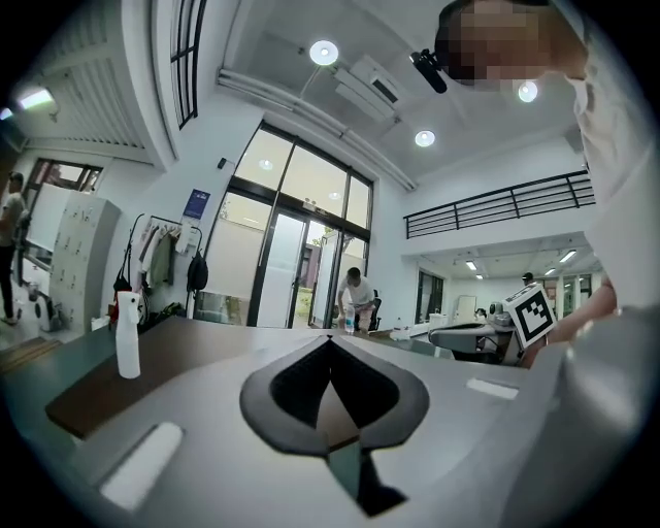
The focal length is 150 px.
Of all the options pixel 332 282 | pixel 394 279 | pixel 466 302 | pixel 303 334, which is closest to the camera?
pixel 303 334

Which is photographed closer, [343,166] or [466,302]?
[343,166]

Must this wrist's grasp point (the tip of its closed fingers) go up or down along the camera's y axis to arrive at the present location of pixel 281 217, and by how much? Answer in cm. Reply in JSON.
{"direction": "up", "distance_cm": 90.1}

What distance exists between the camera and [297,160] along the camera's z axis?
308.8 cm

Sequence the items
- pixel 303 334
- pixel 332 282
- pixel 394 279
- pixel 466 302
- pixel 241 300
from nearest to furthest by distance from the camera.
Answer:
pixel 303 334 < pixel 241 300 < pixel 332 282 < pixel 394 279 < pixel 466 302

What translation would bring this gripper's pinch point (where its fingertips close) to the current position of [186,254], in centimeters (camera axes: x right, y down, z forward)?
(-199.6, -14.8, 159.4)

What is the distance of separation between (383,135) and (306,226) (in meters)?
3.58

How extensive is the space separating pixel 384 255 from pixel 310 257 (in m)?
1.89

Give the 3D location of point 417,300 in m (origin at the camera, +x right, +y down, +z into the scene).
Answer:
(3.106, 1.413, 5.029)

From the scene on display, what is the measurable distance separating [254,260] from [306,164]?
7.982 feet

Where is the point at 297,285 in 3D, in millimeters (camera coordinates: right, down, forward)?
(-612, 459, 2899)

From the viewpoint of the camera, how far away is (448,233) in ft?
11.11

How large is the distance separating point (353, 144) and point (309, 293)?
3.88 metres

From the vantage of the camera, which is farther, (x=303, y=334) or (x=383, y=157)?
(x=383, y=157)

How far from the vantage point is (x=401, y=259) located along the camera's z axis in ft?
14.32

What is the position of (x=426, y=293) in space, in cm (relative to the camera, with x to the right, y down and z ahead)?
(384.4, 129.2, 555.4)

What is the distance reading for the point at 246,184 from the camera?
2.44 meters

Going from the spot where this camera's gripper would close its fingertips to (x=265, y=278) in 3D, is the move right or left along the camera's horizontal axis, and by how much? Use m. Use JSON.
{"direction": "left", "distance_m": 1.141}

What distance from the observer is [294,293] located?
9.366 feet

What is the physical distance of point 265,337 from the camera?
66.0cm

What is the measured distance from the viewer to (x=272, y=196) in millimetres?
2715

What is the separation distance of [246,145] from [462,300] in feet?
29.60

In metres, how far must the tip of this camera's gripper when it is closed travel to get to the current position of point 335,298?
3.30

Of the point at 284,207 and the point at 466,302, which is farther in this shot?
the point at 466,302

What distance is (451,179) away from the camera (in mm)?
3457

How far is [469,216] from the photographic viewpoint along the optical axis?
116.62 inches

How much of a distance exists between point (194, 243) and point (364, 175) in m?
4.42
